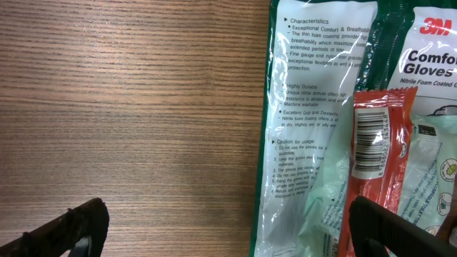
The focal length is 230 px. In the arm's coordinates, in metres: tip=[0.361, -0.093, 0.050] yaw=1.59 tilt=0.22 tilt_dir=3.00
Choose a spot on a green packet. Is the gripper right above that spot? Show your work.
Green packet: pixel (424, 208)
Going straight down, the gripper lands at: (224, 157)
Error right in the image ≈ 0.110 m
Error up in the image ≈ -0.015 m
Image right, in the arm's axes = (cos(yaw), sin(yaw)) = (cos(1.59), sin(1.59)) = (-0.019, 1.000)
Image up, in the arm's axes = (-sin(yaw), cos(yaw)) = (-1.000, -0.019)
Move = error right · image right + error up · image up = 0.110 · (-0.019, 1.000) + (-0.015) · (-1.000, -0.019) = (0.013, 0.110) m
New position = tip + move = (0.361, -0.093) + (0.013, 0.110) = (0.374, 0.017) m
Length of the move = √(0.013² + 0.110²) = 0.111 m
Lined up (within 0.02 m)? 0.111 ≥ 0.02, so no
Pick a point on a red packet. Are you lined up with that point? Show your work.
Red packet: pixel (383, 124)
Going straight down, the gripper lands at: (224, 157)
Error right in the image ≈ 0.069 m
Error up in the image ≈ 0.035 m
Image right, in the arm's axes = (cos(yaw), sin(yaw)) = (cos(1.59), sin(1.59)) = (-0.019, 1.000)
Image up, in the arm's axes = (-sin(yaw), cos(yaw)) = (-1.000, -0.019)
Move = error right · image right + error up · image up = 0.069 · (-0.019, 1.000) + 0.035 · (-1.000, -0.019) = (-0.036, 0.068) m
New position = tip + move = (0.361, -0.093) + (-0.036, 0.068) = (0.325, -0.025) m
Length of the move = √((-0.036)² + 0.068²) = 0.077 m
Lined up (within 0.02 m)? 0.077 ≥ 0.02, so no
